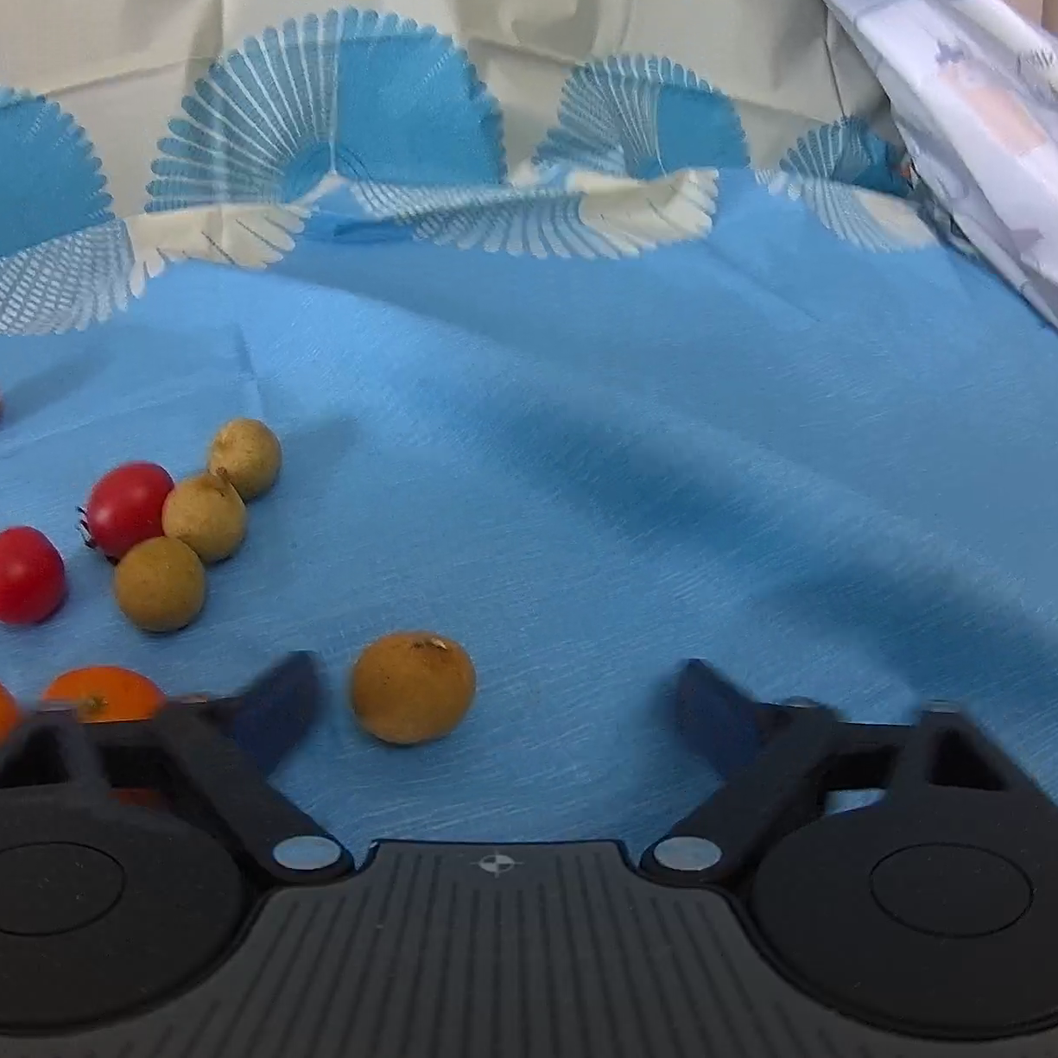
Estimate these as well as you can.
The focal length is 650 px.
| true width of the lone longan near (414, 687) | 1.1 in. |
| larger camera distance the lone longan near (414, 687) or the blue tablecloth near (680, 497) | The blue tablecloth. |
